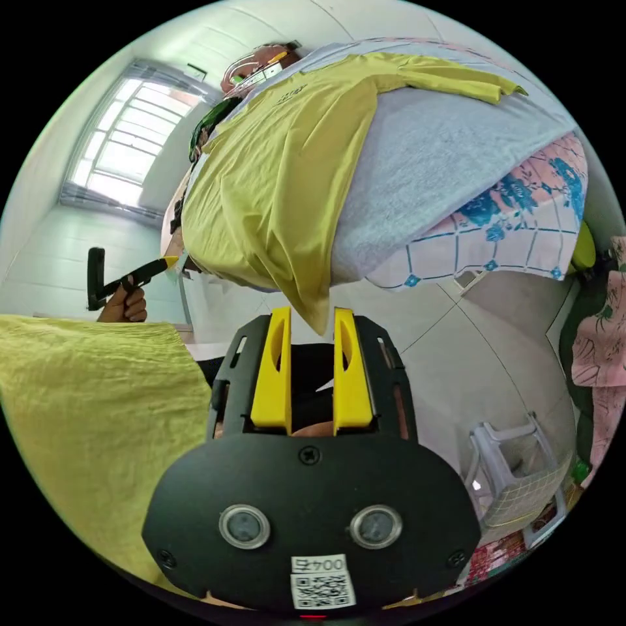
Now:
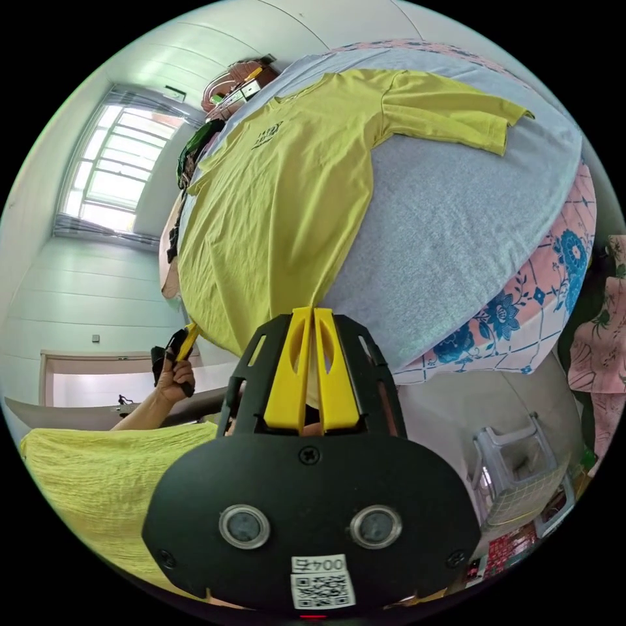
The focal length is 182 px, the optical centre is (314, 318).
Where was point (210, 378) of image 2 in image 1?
[204, 356]
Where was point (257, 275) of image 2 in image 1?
[267, 185]
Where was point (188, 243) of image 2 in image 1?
[196, 189]
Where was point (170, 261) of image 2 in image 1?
[173, 232]
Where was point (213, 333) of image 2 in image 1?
[207, 257]
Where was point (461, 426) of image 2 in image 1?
[457, 420]
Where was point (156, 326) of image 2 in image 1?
[151, 298]
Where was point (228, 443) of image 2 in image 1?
on the gripper
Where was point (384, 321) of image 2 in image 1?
[402, 191]
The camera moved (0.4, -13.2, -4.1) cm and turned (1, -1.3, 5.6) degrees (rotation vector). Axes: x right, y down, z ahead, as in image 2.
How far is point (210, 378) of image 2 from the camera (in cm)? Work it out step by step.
Same point in image 1: (204, 356)
Lens distortion: too large to triangulate
Depth by eye ≈ 201.3 cm
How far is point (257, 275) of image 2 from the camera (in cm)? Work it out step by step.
Same point in image 1: (267, 185)
Lens distortion: too large to triangulate
Depth by eye ≈ 29.3 cm
